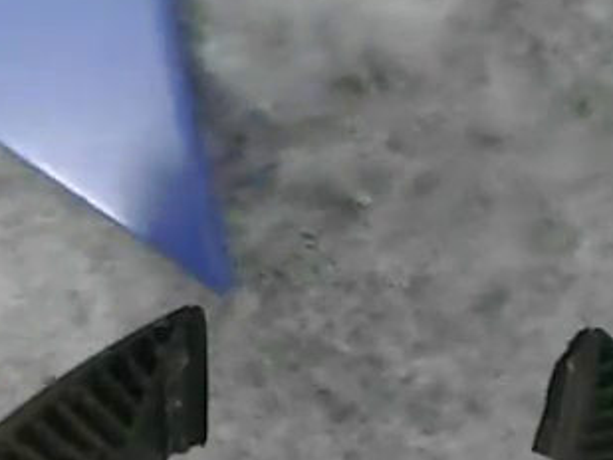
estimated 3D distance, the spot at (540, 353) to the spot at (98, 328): 6.5 cm
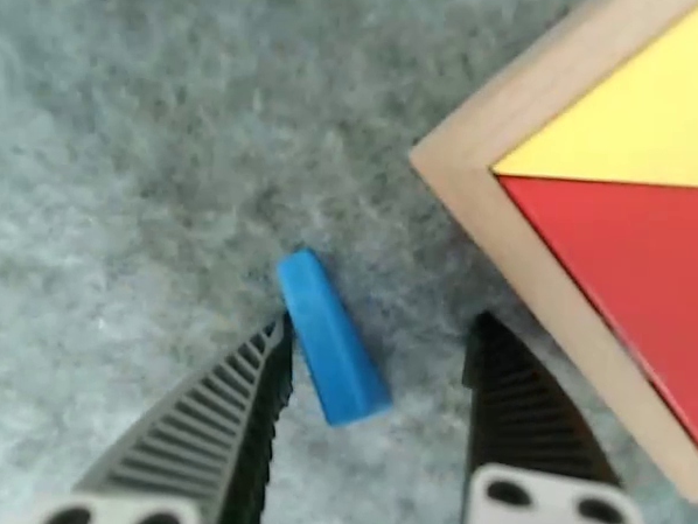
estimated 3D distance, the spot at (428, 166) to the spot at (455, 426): 6.8 cm
